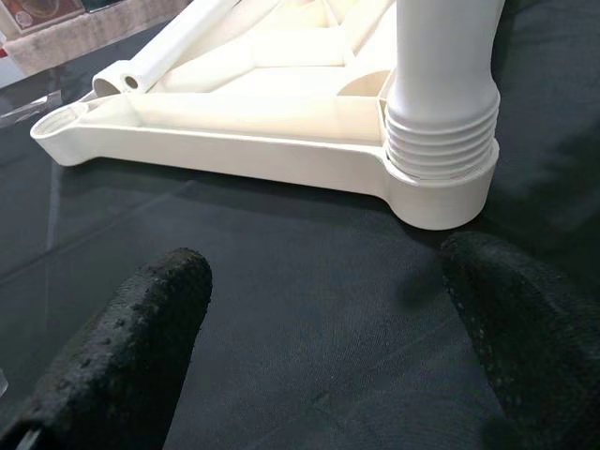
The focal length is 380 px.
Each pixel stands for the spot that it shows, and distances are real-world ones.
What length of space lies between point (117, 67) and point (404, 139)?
259 mm

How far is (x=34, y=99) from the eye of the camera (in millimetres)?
568

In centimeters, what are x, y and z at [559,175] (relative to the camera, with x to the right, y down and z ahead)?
(11.8, -2.3, 17.6)

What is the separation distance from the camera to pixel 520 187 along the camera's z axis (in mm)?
177

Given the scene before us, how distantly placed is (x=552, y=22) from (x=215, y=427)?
334 millimetres

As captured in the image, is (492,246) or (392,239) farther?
(392,239)

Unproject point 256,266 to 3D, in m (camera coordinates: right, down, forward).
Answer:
(-0.024, 0.020, 0.190)

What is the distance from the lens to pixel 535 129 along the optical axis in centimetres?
20.2

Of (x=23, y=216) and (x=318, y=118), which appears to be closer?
(x=318, y=118)

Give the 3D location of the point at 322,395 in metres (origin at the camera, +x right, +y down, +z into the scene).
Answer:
(0.007, 0.061, 0.138)

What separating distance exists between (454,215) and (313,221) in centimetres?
7.0

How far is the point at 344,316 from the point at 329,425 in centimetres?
4.2

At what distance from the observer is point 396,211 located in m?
0.181

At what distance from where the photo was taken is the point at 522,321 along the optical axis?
70mm

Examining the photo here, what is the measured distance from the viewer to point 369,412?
0.427 feet

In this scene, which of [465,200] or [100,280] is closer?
[465,200]

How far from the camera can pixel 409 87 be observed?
0.449 feet

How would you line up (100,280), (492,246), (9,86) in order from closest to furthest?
(492,246) < (100,280) < (9,86)

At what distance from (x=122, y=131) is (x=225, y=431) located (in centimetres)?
21.7

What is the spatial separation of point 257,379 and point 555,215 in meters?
0.141

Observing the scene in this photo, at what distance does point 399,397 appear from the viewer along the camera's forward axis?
0.131 m

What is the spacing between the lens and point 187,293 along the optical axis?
3.28 inches

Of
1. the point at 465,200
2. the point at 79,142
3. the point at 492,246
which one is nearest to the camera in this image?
the point at 492,246
